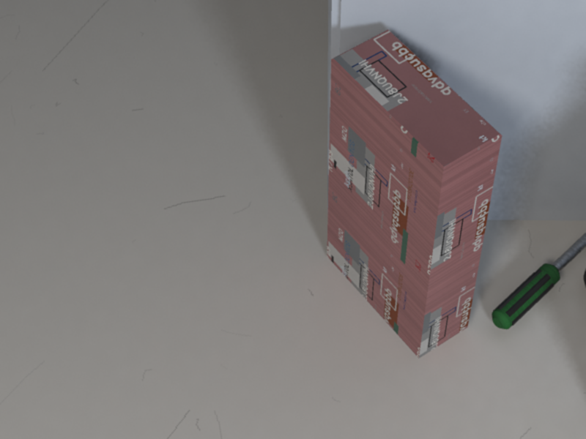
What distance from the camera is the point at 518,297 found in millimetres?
779

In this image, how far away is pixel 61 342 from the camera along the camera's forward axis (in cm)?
78.0

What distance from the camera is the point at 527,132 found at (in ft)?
2.513

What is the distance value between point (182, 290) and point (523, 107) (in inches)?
9.07

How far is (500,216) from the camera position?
0.830m

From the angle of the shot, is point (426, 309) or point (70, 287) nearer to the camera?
point (426, 309)

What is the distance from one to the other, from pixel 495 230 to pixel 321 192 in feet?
0.370

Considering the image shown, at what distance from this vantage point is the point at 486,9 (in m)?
0.690

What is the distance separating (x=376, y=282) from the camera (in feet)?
2.523

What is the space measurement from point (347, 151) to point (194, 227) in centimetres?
15.3

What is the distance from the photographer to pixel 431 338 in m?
0.761

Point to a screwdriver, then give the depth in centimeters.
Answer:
(534, 288), 78.3 centimeters

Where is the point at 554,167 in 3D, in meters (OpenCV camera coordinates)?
(0.156, -0.031, 0.790)

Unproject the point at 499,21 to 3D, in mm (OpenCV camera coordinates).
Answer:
(109, -104, 696)

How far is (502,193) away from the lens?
81.1cm

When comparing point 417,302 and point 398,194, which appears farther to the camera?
point 417,302

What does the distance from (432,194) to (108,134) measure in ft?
0.976

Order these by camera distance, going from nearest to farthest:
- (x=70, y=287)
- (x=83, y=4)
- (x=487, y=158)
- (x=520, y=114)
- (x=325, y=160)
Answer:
(x=487, y=158), (x=520, y=114), (x=70, y=287), (x=325, y=160), (x=83, y=4)
